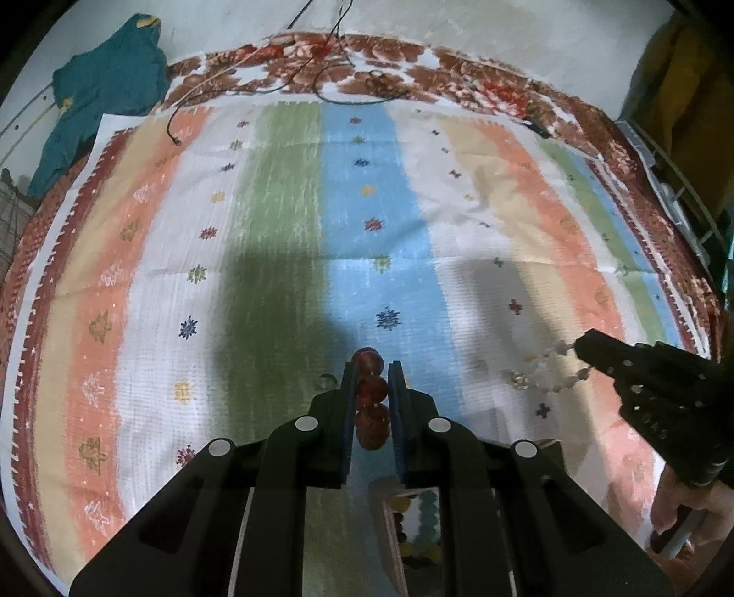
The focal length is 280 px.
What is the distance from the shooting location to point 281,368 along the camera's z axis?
8.78 inches

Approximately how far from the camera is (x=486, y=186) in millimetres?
379

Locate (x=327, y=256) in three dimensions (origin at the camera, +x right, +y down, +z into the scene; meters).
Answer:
(-0.045, -0.047, 0.281)

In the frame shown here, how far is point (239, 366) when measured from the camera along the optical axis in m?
0.216

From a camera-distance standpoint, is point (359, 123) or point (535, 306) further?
point (359, 123)

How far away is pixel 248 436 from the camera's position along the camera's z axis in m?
0.191

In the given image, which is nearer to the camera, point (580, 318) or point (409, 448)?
point (409, 448)

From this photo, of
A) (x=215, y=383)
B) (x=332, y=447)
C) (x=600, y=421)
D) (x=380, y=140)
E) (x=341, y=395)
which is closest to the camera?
(x=332, y=447)

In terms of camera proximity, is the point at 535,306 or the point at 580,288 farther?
the point at 580,288

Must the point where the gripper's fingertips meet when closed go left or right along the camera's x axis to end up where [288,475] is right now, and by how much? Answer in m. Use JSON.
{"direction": "left", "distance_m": 0.019}

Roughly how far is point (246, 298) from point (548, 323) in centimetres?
32.7

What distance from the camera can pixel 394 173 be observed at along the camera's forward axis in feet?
1.172

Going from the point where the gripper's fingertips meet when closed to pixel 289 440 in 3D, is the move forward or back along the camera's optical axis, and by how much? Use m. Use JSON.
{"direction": "back", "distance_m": 0.063}

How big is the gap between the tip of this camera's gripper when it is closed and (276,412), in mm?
118

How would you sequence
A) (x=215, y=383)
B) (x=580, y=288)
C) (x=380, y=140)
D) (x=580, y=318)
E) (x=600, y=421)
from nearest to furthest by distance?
(x=215, y=383) → (x=600, y=421) → (x=580, y=318) → (x=580, y=288) → (x=380, y=140)

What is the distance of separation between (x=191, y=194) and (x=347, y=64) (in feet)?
1.777

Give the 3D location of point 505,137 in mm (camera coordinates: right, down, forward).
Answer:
(288, -357, 484)

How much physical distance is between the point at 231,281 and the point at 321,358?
117 millimetres

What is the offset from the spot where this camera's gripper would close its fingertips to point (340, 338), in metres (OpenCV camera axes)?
(-0.027, -0.004, 0.115)

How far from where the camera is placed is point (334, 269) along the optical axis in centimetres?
27.5

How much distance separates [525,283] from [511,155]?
0.314m

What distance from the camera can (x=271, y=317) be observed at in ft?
0.792

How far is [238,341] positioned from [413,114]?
0.506 meters

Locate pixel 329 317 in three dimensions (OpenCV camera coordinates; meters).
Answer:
(-0.039, 0.013, 0.252)

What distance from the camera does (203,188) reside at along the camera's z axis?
302mm

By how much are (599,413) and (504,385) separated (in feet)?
0.524

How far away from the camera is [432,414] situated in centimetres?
8.3
